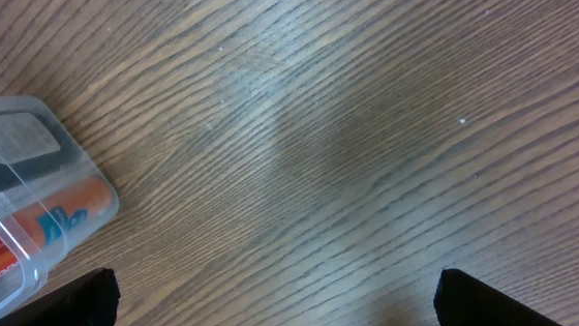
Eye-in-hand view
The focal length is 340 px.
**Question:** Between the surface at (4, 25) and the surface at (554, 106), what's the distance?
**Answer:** About 378 mm.

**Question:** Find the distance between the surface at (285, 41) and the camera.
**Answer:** About 218 mm.

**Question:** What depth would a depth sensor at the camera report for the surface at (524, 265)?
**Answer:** About 243 mm.

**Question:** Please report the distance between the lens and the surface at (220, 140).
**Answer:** About 240 mm.

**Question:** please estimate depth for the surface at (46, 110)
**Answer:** About 246 mm.

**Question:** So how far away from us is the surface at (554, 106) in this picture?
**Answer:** About 214 mm.

